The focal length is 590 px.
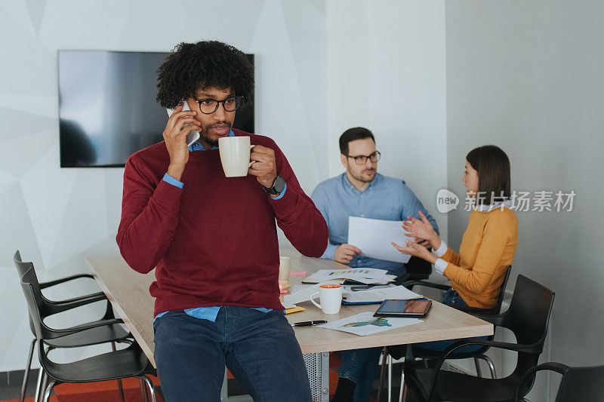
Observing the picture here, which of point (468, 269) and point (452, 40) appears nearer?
point (468, 269)

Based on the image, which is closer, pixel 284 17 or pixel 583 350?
pixel 583 350

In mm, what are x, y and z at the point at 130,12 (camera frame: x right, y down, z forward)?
(-1067, -1172, 3674)

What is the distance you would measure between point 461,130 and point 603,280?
1.23m

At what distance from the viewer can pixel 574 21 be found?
2531mm

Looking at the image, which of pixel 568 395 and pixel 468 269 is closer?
pixel 568 395

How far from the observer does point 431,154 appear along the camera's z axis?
140 inches

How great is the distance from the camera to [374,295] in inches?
80.5

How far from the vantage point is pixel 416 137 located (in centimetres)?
364

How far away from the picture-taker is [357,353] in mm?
2555

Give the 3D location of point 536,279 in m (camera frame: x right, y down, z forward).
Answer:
(1.12, 0.37, 2.82)

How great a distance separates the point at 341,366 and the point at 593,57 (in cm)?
168

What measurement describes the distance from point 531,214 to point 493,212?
1.56 feet

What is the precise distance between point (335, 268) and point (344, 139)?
0.87m

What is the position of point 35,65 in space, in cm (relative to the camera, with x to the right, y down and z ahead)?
(-159, -81, 354)

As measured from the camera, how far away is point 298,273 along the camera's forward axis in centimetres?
259

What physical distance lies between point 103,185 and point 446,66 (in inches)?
87.3

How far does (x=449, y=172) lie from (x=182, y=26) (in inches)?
74.9

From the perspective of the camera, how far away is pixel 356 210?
3311 millimetres

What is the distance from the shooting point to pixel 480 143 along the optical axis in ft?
10.5

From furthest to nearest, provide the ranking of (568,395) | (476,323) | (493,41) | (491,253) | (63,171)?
(63,171) → (493,41) → (491,253) → (476,323) → (568,395)

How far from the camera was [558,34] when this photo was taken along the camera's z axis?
8.61 feet

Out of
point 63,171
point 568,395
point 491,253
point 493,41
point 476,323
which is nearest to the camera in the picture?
point 568,395
